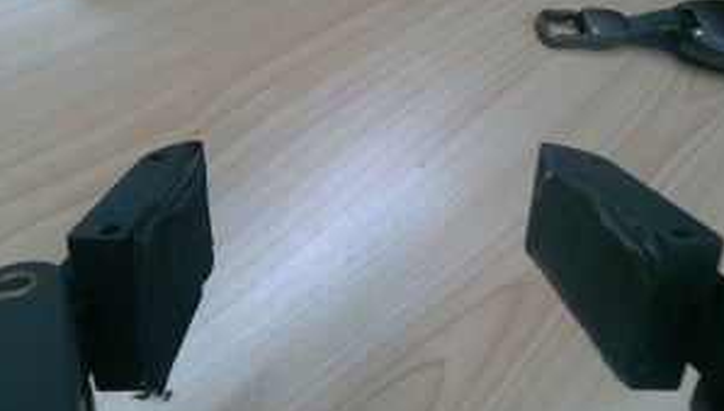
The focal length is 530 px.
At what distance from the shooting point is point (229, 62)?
8.30 inches

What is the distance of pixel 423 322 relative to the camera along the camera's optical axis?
16.5 centimetres

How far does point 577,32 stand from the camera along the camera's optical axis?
255 mm

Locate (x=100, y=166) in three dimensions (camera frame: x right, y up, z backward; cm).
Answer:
(-8.9, 1.3, -17.5)

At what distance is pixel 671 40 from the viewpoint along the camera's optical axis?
0.252 metres

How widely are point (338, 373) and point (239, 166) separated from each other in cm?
7.9

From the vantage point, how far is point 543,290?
17.7cm

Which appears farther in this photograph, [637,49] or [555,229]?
[637,49]

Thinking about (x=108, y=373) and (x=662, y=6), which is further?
(x=662, y=6)

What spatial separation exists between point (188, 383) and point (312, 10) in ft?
0.545

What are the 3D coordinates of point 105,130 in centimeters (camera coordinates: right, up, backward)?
(-9.2, 2.7, -18.3)

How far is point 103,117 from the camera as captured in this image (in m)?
0.186

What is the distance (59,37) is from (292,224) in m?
0.126

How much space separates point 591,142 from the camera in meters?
0.218

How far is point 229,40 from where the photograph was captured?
217mm

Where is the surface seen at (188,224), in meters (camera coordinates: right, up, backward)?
(-0.030, -0.003, -0.091)

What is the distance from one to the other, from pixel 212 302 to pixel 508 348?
9.1 cm

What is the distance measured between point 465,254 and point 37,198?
142 mm

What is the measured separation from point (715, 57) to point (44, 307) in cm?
28.4

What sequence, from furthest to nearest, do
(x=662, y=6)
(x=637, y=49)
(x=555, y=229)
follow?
1. (x=662, y=6)
2. (x=637, y=49)
3. (x=555, y=229)

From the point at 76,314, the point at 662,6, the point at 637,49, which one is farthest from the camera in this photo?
the point at 662,6

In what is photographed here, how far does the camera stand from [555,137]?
0.216 metres
